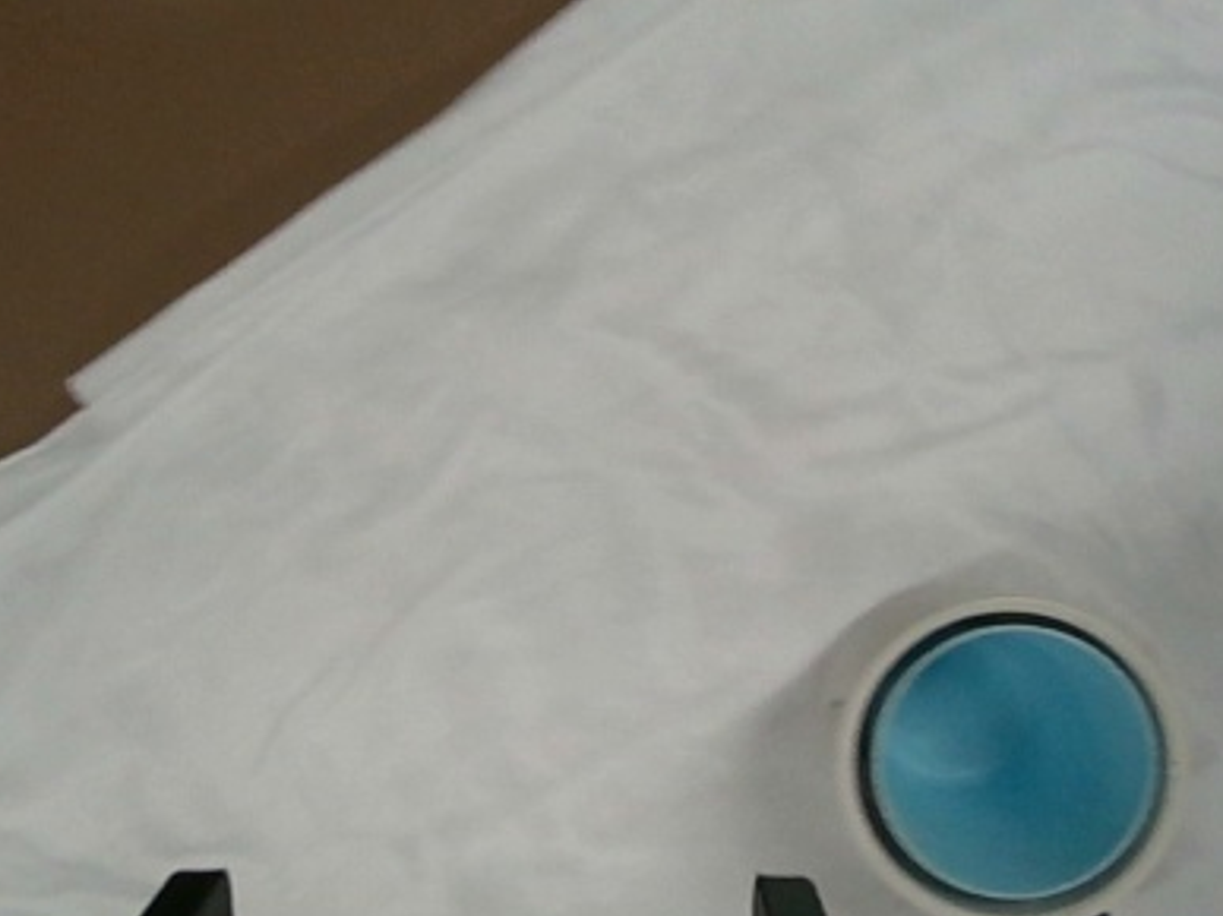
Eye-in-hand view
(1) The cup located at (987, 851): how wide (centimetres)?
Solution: 9.6
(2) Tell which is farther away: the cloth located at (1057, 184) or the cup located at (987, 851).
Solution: cloth
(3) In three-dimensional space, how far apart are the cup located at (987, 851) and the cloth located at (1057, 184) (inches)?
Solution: 9.0
